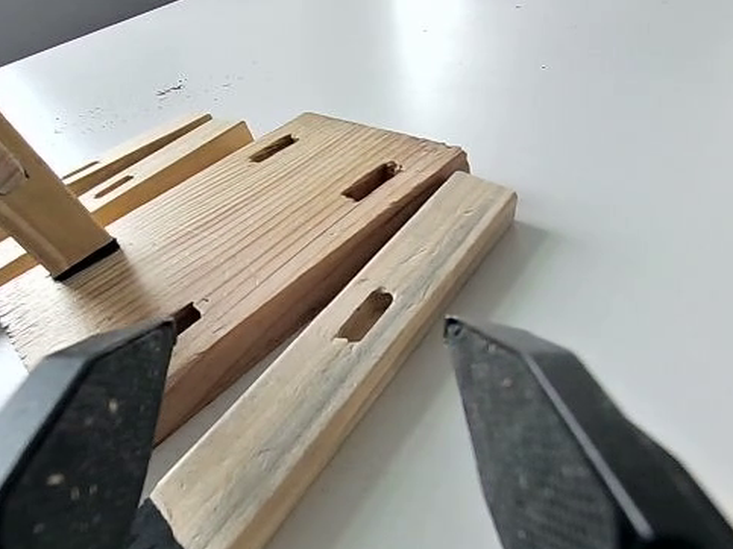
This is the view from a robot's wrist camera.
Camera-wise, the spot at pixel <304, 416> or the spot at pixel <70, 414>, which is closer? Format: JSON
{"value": "spot at pixel <70, 414>"}
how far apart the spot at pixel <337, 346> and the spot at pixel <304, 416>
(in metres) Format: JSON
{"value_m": 0.028}
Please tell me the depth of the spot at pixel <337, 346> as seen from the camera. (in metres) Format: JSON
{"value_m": 0.156}
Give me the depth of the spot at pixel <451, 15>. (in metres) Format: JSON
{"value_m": 0.493}
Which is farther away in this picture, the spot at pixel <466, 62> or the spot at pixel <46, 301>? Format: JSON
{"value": "spot at pixel <466, 62>"}
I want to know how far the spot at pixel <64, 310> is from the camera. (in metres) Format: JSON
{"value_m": 0.186}
